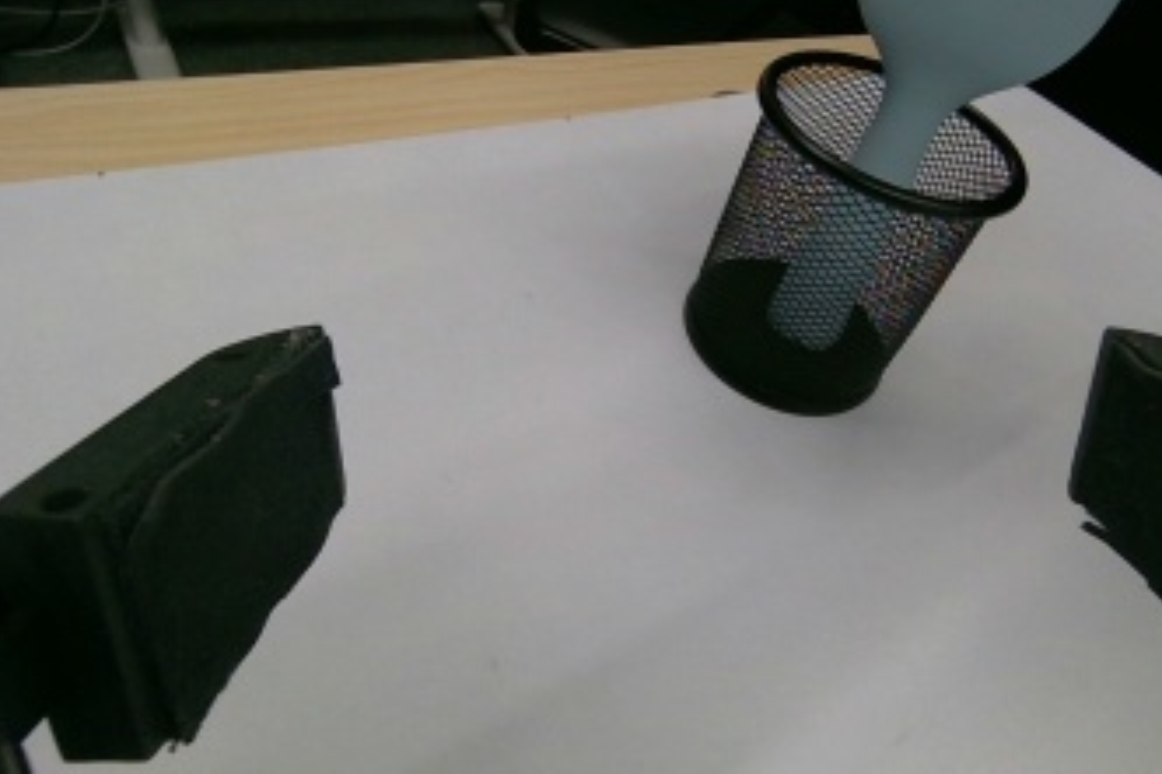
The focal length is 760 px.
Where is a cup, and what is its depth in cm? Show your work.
Pixel: (852, 250)
Endpoints: (733, 189), (936, 291)
Apparent size = √((936 − 733)² + (291 − 189)²) = 227 px
Real size ≈ 7.4 cm
Distance = focal length × real size / apparent size = 760 × 7.4 / 227 = 24.8 cm
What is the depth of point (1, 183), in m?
0.29
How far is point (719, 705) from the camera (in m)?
0.20
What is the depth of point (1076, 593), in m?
0.26
